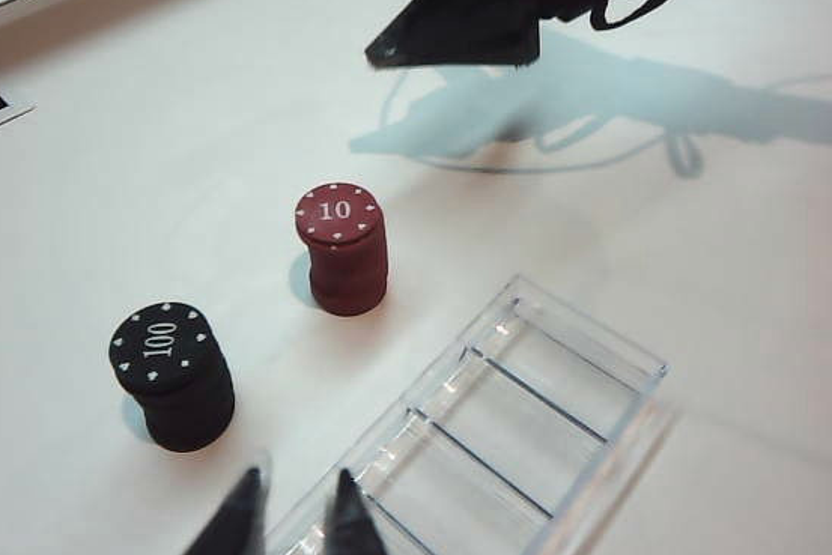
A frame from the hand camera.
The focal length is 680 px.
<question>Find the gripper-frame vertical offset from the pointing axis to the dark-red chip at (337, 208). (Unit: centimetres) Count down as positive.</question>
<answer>7</answer>
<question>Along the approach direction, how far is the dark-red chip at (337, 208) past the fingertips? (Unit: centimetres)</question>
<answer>22</answer>
